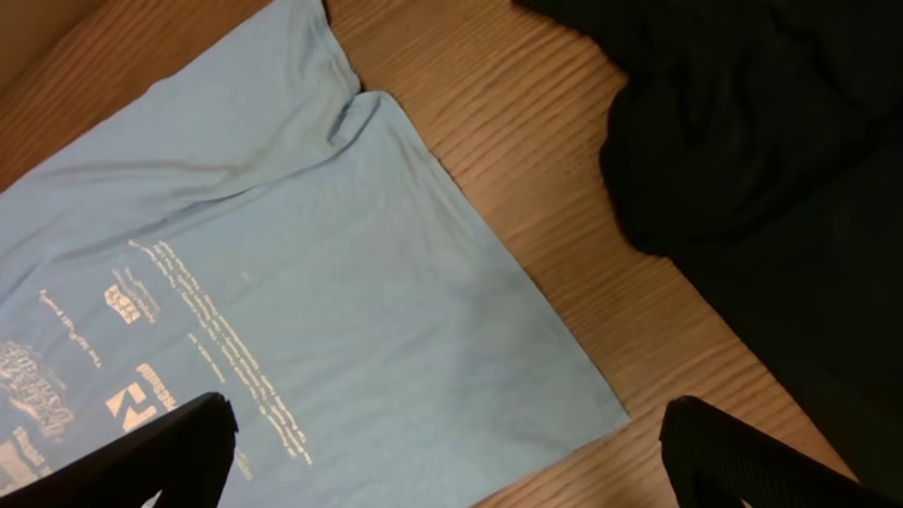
Q: How far are the pincers' tips from the T-shirt near (256, 258) (mm)?
A: 356
Q: What distance along the pointing axis separates the jaws from the black garment near (751, 160) (mm)?
A: 237
Q: How far to the left or right of where the gripper is pointing is the black garment near (751, 160) (mm)?
A: 205 right
